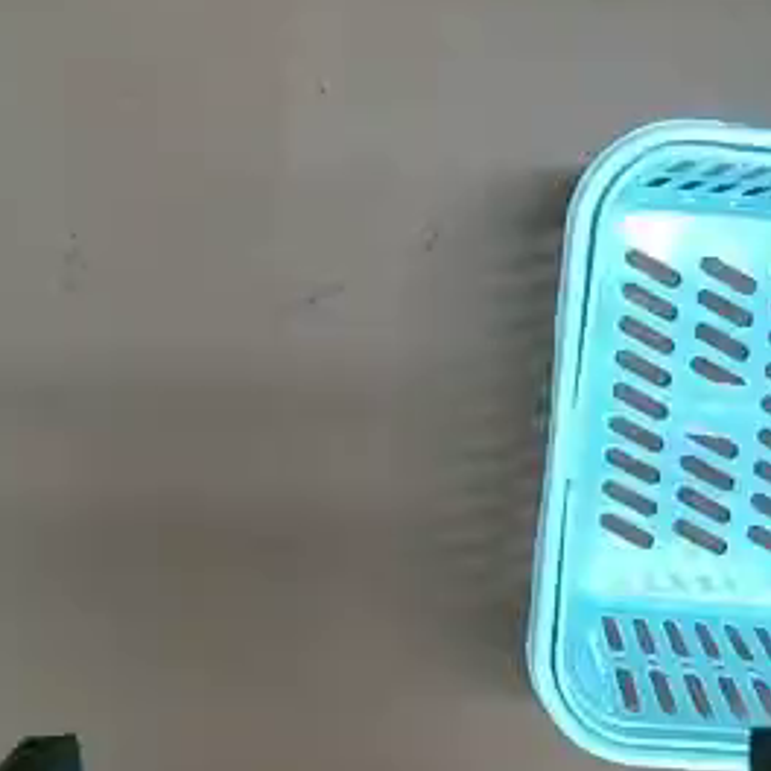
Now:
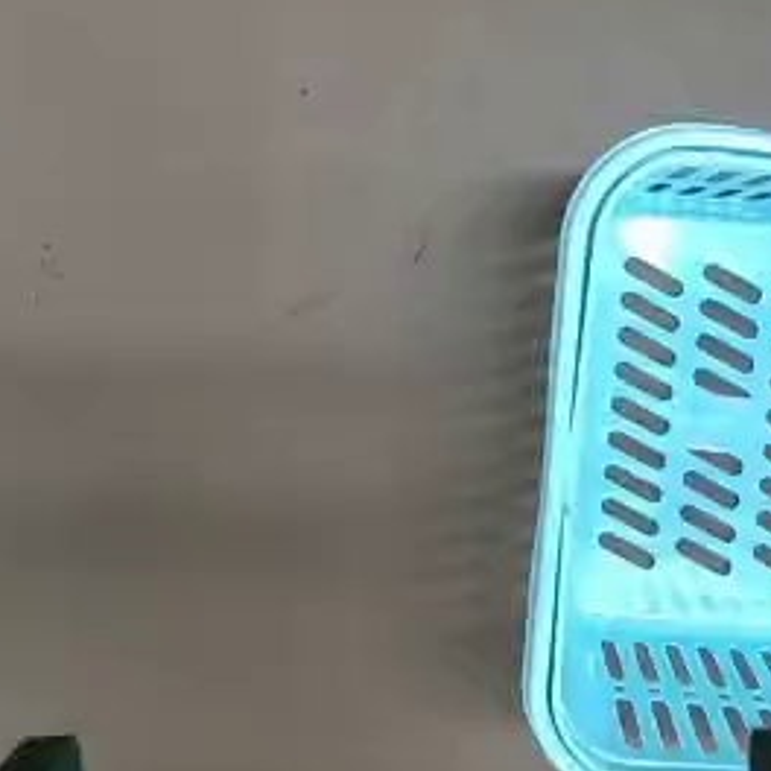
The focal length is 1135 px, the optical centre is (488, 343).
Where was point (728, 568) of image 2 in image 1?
[724, 547]
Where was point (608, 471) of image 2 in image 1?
[609, 455]
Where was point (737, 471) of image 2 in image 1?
[732, 455]
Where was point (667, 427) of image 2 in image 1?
[666, 413]
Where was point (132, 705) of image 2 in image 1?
[151, 678]
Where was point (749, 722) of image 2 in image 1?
[743, 693]
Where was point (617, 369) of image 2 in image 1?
[618, 357]
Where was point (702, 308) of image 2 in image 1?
[699, 298]
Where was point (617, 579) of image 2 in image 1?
[618, 559]
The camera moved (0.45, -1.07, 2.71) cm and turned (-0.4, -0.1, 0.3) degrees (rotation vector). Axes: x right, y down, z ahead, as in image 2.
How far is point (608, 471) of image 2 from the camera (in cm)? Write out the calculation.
Match in image 1: (609, 455)
Lens distortion: small
Without the rotation = (609, 455) rotated by (0.4, 0.1, -0.3) degrees = (611, 446)
Disparity in y = 446 - 471 = -25 px
Pixels from centre = 446 - 343 = 103 px
Depth = (focal length · move down - pixels from centre · move ahead) / disparity = (1135 · (-1.07) - 103 · 2.71) / (-25) = (-1214.45 - 279.13) / (-25) = -1493.58 / (-25) = 59.7 cm
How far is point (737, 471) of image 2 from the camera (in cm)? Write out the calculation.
Match in image 1: (732, 455)
Lens distortion: small
Without the rotation = (732, 455) rotated by (0.4, 0.1, -0.3) degrees = (734, 446)
Disparity in y = 446 - 471 = -25 px
Pixels from centre = 446 - 343 = 103 px
Depth = (focal length · move down - pixels from centre · move ahead) / disparity = (1135 · (-1.07) - 103 · 2.71) / (-25) = (-1214.45 - 279.13) / (-25) = -1493.58 / (-25) = 59.7 cm
